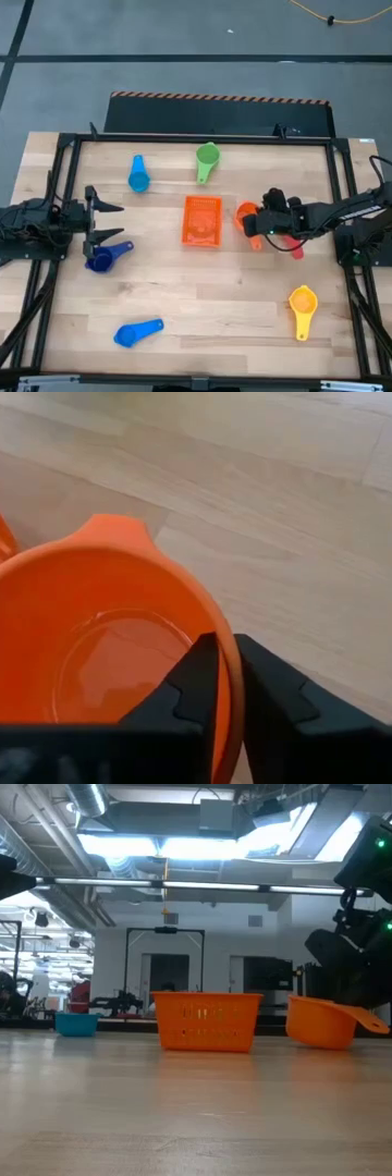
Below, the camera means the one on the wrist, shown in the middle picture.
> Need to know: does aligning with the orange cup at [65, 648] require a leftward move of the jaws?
Yes.
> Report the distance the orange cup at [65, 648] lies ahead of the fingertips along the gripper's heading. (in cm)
1.4 cm.
